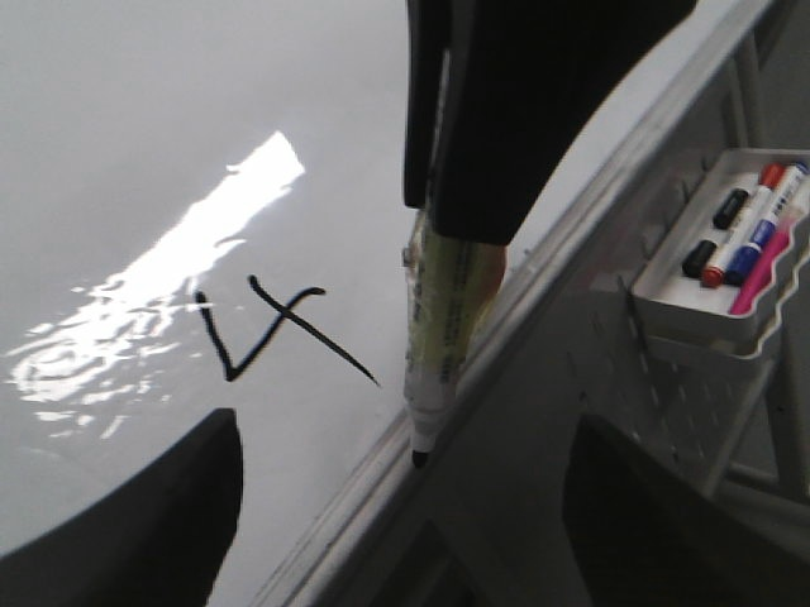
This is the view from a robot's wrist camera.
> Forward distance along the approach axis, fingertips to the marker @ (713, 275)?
approximately 33.9 cm
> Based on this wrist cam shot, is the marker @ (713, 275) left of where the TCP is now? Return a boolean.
false
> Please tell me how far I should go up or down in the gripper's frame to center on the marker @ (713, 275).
9.0 cm down
